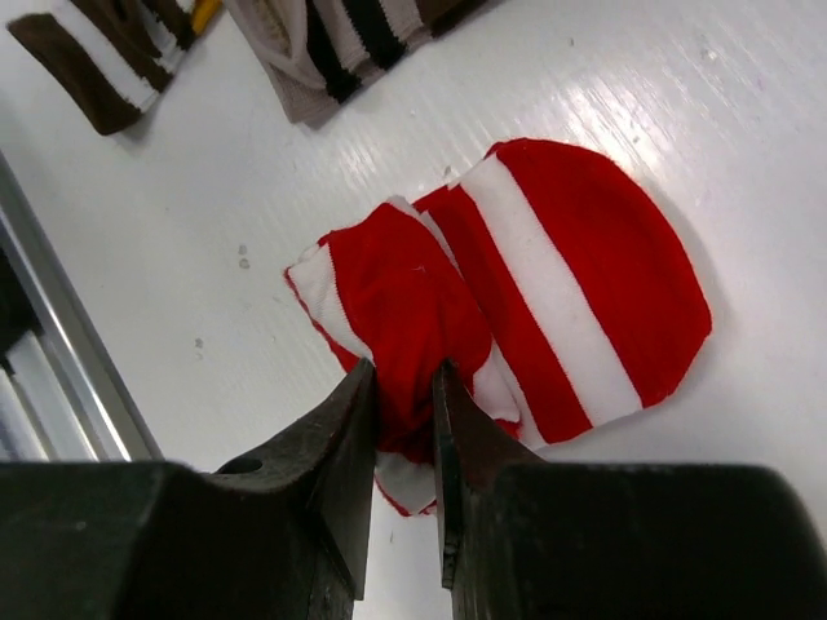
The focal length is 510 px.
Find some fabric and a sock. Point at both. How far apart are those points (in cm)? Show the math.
Fabric: at (538, 271), depth ≈ 14.1 cm
Sock: at (319, 48), depth ≈ 15.9 cm
Difference in the image plane ≈ 9.6 cm
Depth difference = 15.9 - 14.1 = 1.8 cm
Distance = sqrt(difference in the image plane^2 + depth difference^2) = sqrt(9.6^2 + 1.8^2) = 9.8 cm
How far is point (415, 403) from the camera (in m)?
0.129
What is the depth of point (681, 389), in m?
0.142
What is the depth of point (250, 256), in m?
0.189
